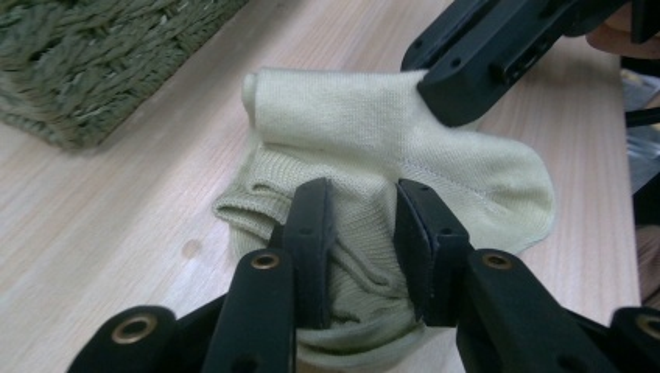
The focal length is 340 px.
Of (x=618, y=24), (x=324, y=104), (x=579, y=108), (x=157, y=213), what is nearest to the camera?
(x=324, y=104)

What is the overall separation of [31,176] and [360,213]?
0.358 ft

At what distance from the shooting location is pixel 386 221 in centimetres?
9.6

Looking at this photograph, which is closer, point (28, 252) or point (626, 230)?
point (28, 252)

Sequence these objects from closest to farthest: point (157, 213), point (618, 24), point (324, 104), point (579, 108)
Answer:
point (324, 104)
point (157, 213)
point (618, 24)
point (579, 108)

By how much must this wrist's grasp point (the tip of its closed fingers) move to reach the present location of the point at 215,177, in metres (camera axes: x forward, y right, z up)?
(0.008, -0.051, 0.009)

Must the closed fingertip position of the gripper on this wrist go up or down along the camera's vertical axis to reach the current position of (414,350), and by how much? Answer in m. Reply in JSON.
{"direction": "down", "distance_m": 0.038}

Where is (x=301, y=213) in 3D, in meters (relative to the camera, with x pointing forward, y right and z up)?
(0.077, -0.006, -0.006)

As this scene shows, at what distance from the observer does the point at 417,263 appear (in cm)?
7.6

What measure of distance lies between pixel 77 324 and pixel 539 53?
146 mm

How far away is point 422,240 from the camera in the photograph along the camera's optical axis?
72 millimetres

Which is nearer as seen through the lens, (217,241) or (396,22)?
(217,241)

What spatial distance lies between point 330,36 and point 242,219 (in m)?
0.115

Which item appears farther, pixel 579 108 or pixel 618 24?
pixel 579 108

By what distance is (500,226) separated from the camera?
3.73 inches

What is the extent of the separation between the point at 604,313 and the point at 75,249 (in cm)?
17.6

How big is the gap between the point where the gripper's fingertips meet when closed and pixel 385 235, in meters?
0.020

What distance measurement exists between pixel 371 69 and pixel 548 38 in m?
0.083

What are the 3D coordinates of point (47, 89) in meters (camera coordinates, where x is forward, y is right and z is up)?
(0.093, -0.079, 0.027)

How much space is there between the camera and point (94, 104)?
112 millimetres

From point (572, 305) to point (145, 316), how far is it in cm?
13.2

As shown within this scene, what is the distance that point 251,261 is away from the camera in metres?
0.067

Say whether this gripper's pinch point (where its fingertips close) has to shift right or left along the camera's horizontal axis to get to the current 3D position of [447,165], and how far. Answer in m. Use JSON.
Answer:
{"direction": "right", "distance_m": 0.021}

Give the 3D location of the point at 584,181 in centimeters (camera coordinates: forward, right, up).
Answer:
(14.6, 11.2, 0.2)

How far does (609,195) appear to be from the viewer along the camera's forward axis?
144 millimetres

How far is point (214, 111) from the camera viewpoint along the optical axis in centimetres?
13.5

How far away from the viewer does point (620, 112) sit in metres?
0.173
